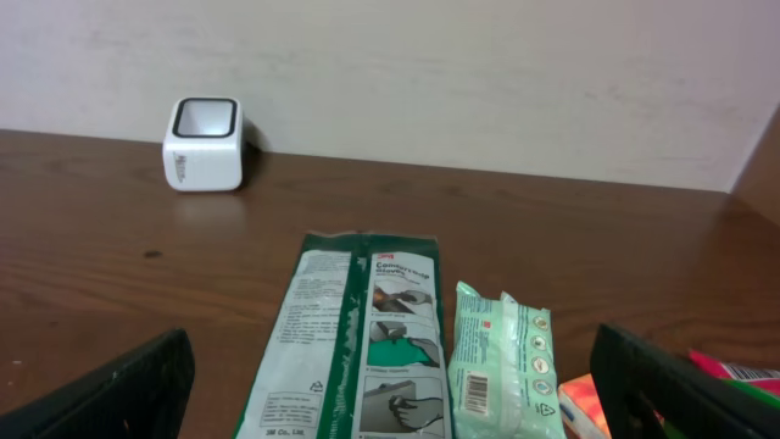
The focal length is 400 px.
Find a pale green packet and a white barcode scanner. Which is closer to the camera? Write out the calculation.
Pale green packet: pixel (502, 367), depth ~ 27.9 cm
White barcode scanner: pixel (204, 138), depth ~ 46.8 cm
Comparison: 27.9 < 46.8
Answer: pale green packet
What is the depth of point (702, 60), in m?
0.53
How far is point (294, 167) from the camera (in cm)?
57.5
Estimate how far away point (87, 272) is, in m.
0.35
